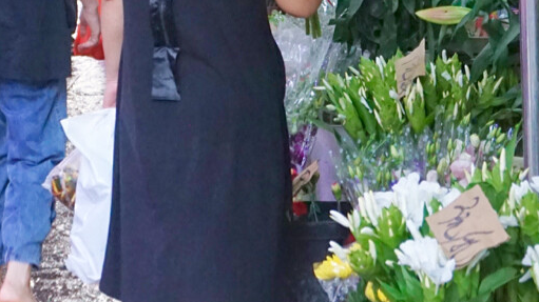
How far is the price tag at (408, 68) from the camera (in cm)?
335.0
